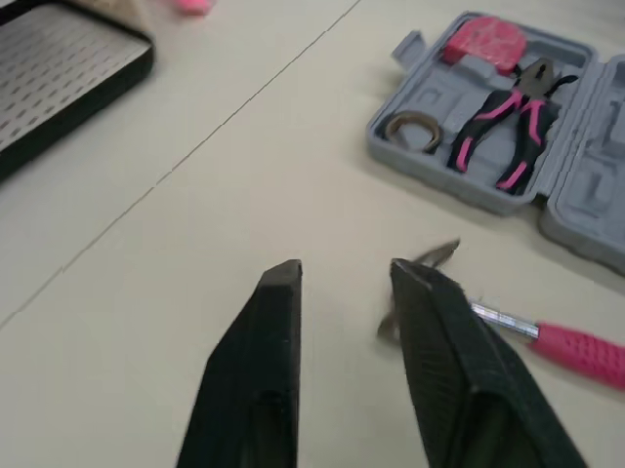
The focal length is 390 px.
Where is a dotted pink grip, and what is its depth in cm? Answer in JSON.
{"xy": [582, 353], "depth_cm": 19.6}
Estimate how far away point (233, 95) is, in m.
0.329
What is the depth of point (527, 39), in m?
0.333
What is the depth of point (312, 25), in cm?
38.4
